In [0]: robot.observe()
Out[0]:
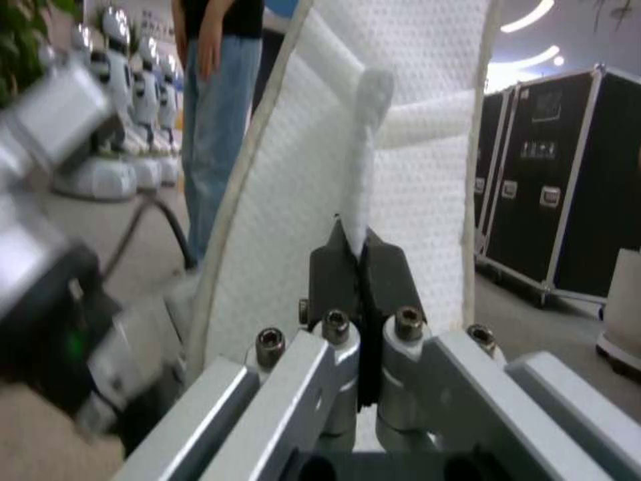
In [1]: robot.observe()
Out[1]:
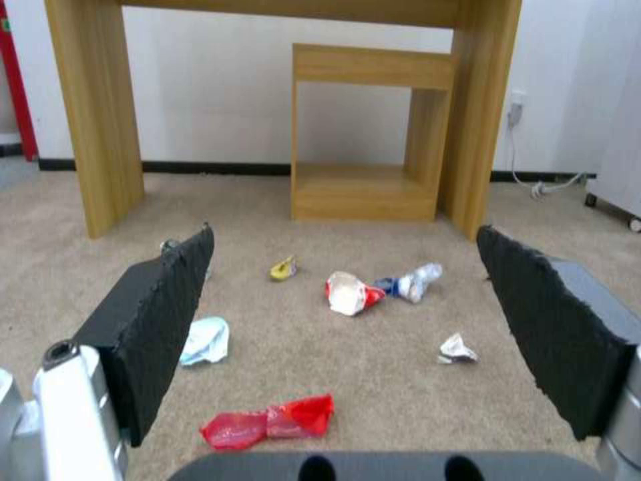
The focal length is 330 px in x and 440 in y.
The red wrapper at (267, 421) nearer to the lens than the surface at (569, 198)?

yes

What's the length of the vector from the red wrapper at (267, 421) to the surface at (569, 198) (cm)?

181.0

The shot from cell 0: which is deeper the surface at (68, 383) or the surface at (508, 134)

surface at (508, 134)

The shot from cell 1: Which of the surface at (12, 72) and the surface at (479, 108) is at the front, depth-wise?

surface at (479, 108)

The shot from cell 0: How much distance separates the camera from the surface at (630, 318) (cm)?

160.5

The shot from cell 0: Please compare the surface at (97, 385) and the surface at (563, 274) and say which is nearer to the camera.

surface at (97, 385)

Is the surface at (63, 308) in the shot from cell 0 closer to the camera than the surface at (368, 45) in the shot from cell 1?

yes

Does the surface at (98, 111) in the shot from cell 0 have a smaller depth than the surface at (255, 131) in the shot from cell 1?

yes

